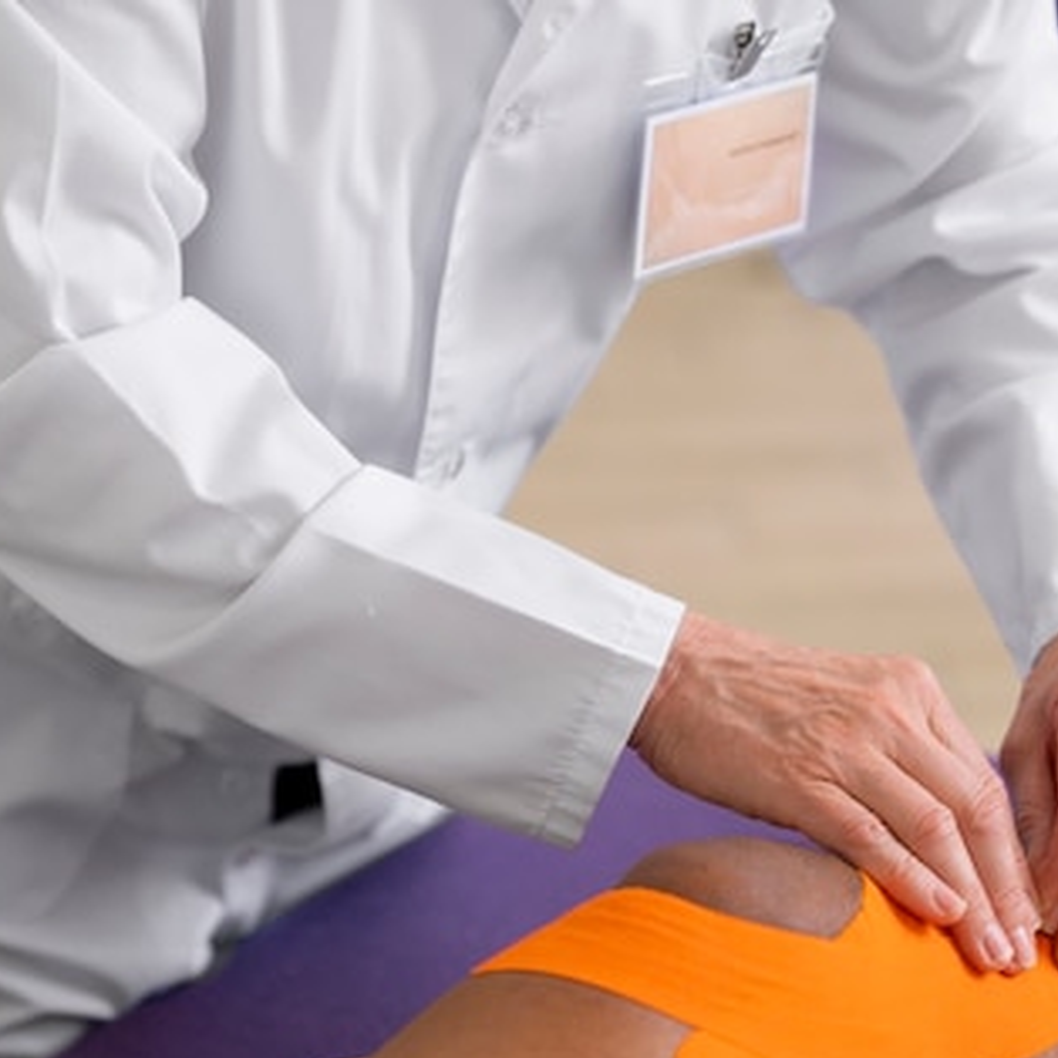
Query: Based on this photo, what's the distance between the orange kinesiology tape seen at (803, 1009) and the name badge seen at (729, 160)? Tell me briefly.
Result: Somewhere around 1.2 feet.
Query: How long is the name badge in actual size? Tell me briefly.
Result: Estimated 0.3 feet.
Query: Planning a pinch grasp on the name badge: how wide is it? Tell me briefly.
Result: About 0.2 feet, judging by the image.
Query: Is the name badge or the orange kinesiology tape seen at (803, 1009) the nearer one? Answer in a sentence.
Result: I'd say the orange kinesiology tape.
